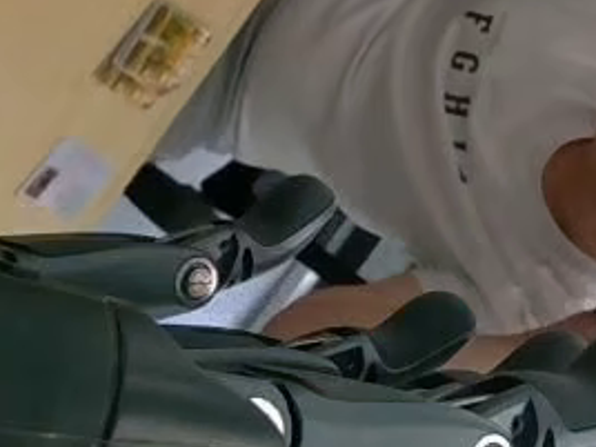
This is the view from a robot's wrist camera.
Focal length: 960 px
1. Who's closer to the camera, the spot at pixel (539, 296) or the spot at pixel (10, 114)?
the spot at pixel (10, 114)
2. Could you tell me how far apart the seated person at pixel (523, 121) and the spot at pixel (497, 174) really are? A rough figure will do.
6 cm
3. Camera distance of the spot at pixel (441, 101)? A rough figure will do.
100 cm
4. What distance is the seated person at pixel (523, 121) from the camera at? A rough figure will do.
95 cm
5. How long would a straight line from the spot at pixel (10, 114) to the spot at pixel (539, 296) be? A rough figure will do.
59 cm
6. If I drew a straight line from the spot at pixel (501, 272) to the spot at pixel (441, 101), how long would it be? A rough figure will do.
19 cm
